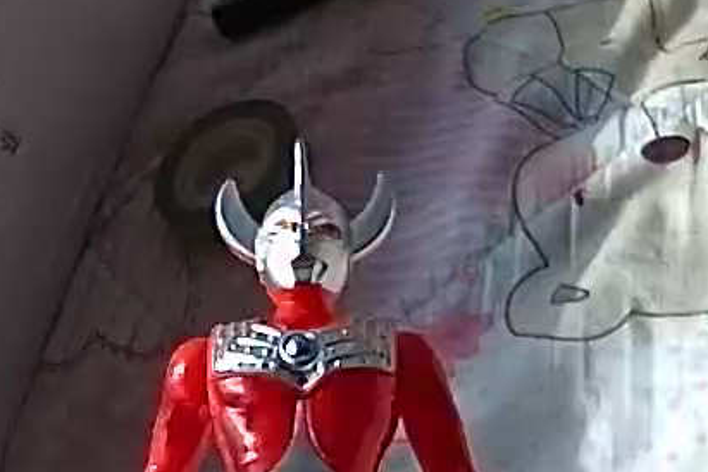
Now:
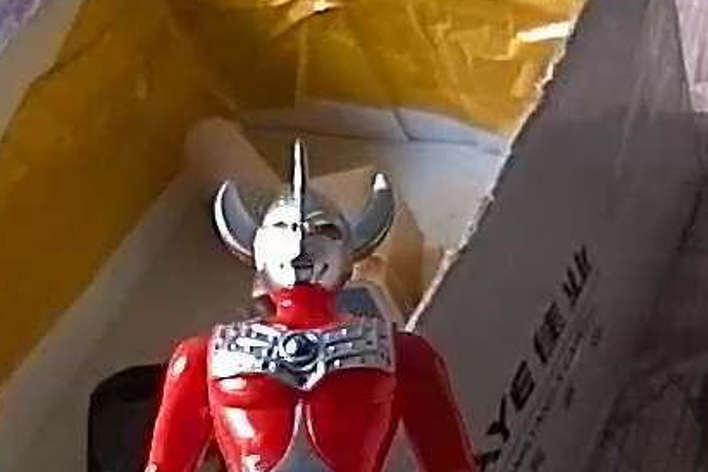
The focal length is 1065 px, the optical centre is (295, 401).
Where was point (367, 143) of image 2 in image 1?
out of view
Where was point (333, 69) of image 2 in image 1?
out of view
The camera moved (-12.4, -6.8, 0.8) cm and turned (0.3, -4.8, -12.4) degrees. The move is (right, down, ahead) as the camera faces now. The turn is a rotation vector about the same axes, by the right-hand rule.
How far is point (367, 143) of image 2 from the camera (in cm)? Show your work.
Match in image 1: out of view, so can't triangulate
Estimated depth ≈ 44.3 cm
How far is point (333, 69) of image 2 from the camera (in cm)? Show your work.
Match in image 1: out of view, so can't triangulate
Estimated depth ≈ 41.5 cm
